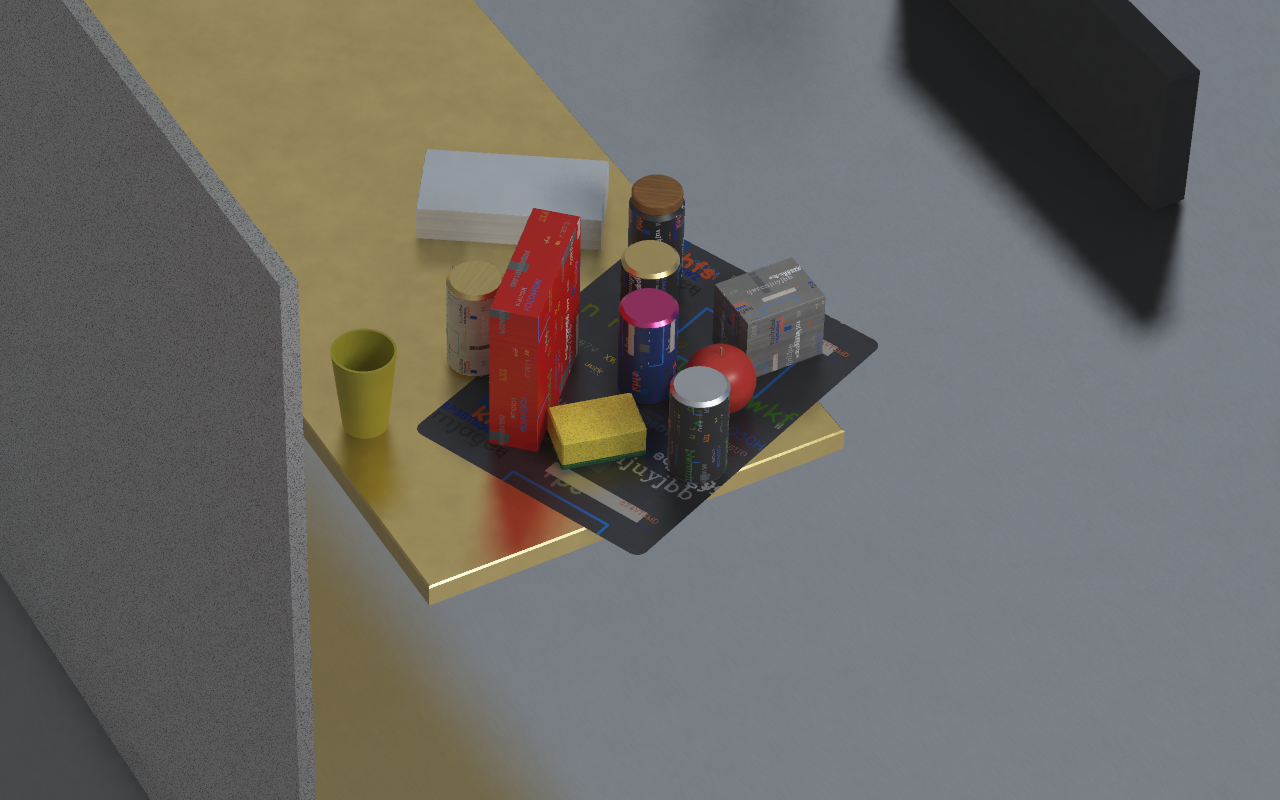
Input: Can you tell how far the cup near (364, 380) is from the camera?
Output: Along the camera's viewing axis, the cup near (364, 380) is 5.41 m out.
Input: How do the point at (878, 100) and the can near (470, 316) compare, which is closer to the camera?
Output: Of the point at (878, 100) and the can near (470, 316), nearest the camera position is the can near (470, 316).
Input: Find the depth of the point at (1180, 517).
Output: The point at (1180, 517) sits 6.35 m from the camera.
